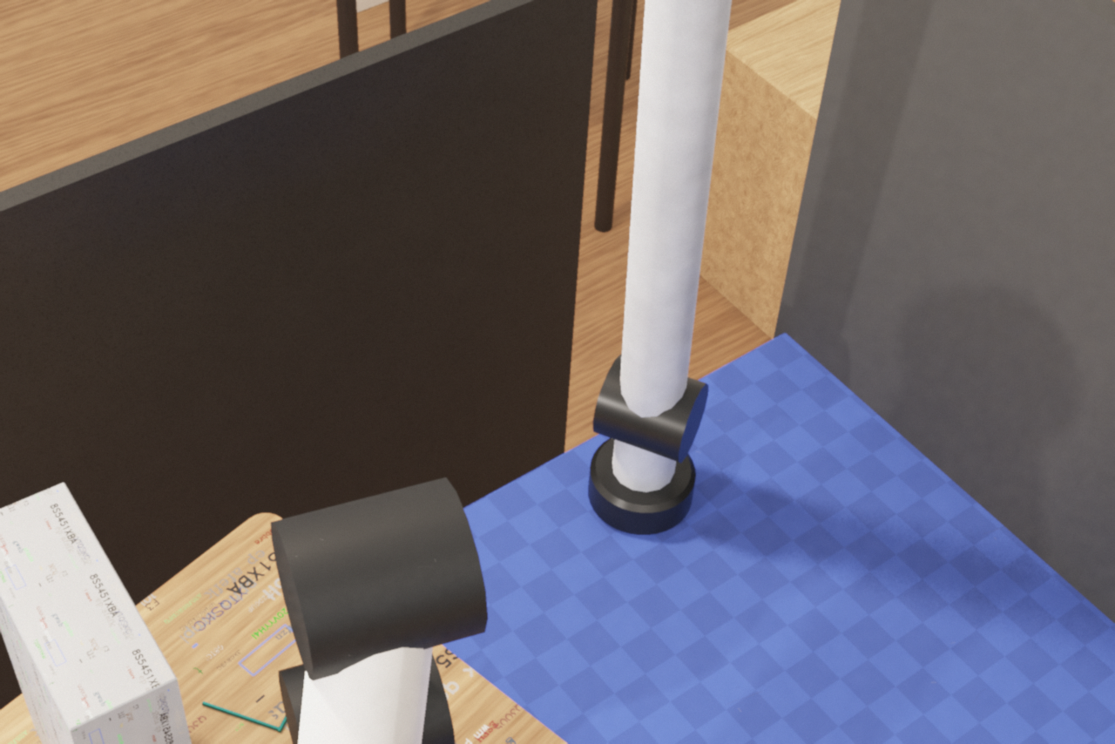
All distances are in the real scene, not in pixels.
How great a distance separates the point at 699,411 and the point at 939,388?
199 mm

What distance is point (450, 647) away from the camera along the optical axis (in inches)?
46.96

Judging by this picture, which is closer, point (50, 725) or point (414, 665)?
point (414, 665)

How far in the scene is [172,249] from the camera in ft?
4.421

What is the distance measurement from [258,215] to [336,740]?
671 mm

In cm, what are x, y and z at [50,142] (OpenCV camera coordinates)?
(-79.8, -36.2, 264.8)

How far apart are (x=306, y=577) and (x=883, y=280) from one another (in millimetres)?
651

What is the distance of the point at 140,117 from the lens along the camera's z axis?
106.31 inches

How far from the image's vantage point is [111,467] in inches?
57.64

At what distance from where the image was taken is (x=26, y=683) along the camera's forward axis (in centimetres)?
102.8

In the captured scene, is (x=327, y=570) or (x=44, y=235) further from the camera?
(x=44, y=235)

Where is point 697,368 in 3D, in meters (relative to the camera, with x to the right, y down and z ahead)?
(0.198, -0.004, 2.376)

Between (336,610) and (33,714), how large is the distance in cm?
41.2

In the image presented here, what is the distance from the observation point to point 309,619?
76.7cm

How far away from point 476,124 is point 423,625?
0.769 metres

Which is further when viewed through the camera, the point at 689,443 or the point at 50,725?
the point at 689,443

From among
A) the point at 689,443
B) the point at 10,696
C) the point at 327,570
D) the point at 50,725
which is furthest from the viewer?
the point at 10,696

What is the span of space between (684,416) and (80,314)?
19.50 inches

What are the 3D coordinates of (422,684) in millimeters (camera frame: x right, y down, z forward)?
(-65, 152, 815)

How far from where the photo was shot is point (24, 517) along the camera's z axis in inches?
38.21

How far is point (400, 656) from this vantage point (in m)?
0.796

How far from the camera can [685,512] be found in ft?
4.177

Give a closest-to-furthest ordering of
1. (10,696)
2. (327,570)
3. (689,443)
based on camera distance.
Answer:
(327,570) < (689,443) < (10,696)
